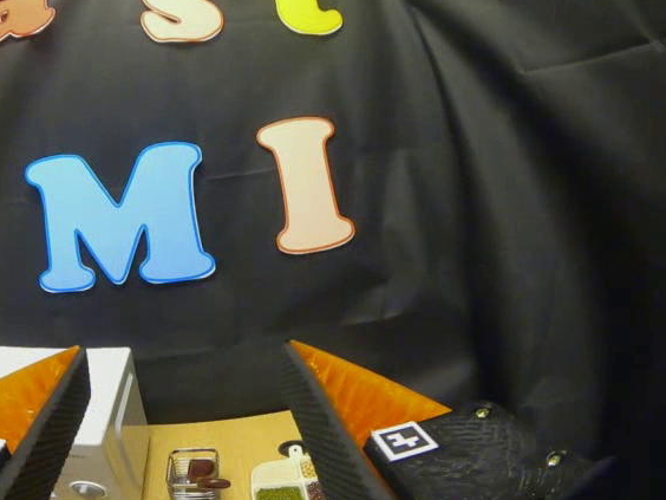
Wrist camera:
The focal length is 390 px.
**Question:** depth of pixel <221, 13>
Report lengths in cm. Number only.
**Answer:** 66.3

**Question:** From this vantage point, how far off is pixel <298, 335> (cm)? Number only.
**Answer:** 75.9

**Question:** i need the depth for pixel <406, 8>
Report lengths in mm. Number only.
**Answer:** 805

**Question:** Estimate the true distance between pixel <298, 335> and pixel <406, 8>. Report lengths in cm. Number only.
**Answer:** 92.9

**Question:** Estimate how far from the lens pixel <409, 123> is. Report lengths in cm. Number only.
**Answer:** 82.7

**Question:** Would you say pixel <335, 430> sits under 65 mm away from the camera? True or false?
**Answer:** False.

